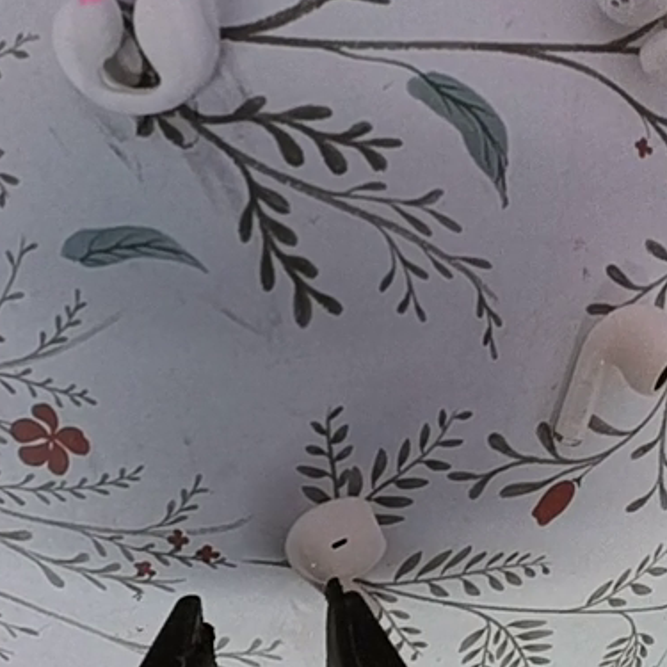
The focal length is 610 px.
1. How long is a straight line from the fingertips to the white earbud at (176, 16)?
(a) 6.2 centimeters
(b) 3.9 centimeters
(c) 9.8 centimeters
c
